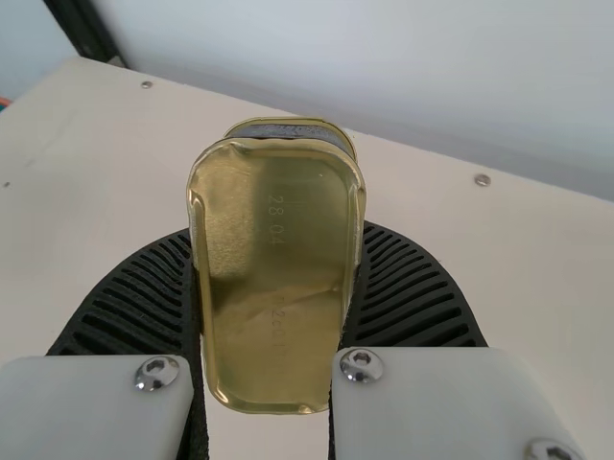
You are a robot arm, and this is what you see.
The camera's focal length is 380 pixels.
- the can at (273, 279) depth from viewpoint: 4.0 inches
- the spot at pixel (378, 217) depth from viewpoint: 14.0 inches
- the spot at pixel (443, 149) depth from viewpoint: 17.0 inches
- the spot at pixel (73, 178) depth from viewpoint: 17.2 inches
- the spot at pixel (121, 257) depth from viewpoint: 14.5 inches
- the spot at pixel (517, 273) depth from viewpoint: 12.2 inches
